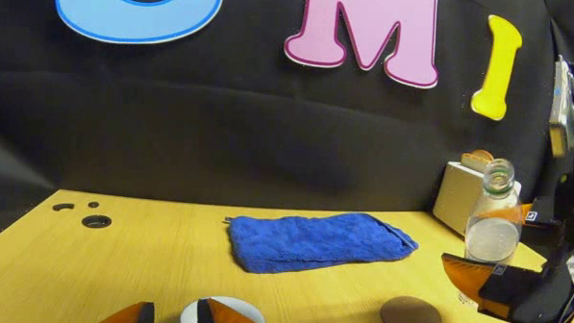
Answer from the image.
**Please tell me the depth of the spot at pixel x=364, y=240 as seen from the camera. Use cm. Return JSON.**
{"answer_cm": 55.3}

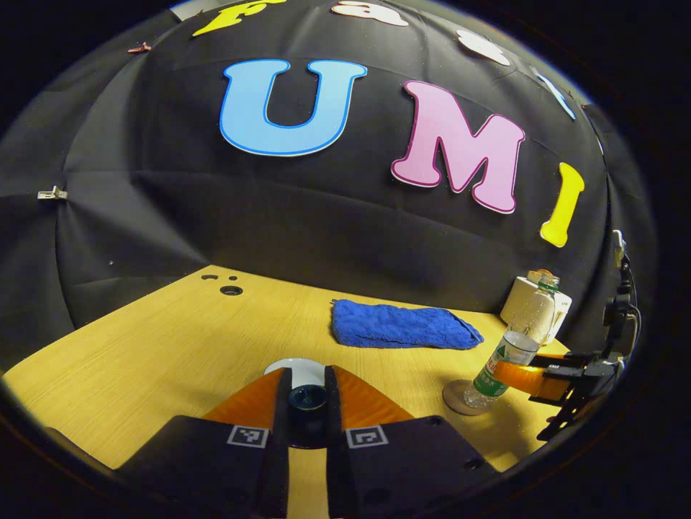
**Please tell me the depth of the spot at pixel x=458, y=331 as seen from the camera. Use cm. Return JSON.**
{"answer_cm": 44.9}

